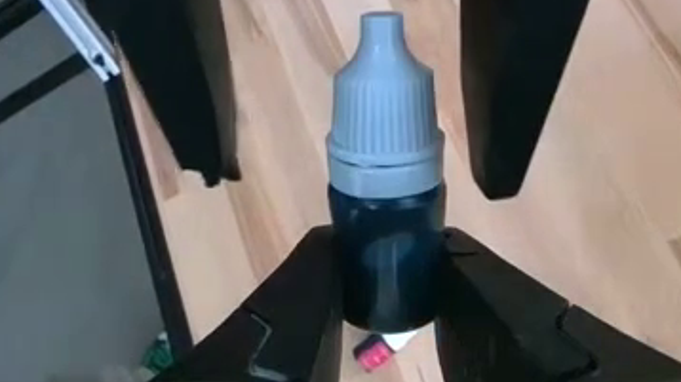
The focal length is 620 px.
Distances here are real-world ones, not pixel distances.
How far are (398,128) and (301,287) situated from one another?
2.5 centimetres

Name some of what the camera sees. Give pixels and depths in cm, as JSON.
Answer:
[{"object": "grey pointed cap", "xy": [387, 189], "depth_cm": 8.7}]

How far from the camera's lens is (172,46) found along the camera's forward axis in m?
0.073

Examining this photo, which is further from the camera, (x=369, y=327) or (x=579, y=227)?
(x=579, y=227)

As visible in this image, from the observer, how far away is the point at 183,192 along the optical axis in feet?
1.593

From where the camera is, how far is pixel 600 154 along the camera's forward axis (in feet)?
1.234

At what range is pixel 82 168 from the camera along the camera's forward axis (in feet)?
5.329

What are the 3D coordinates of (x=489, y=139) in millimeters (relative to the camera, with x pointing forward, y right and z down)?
(81, 20, -7)

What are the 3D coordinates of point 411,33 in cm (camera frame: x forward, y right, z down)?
(43.6, 5.1, -11.3)

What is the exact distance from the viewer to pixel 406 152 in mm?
86

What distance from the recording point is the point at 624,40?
381mm

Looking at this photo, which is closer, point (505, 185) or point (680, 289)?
point (505, 185)

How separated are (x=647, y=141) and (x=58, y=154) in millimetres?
1610

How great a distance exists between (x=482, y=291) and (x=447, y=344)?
2.3 centimetres

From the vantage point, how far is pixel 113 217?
5.101 ft

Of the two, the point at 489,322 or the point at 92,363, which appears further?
the point at 92,363

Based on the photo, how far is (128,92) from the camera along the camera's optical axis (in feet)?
1.721

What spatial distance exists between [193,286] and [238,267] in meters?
0.041
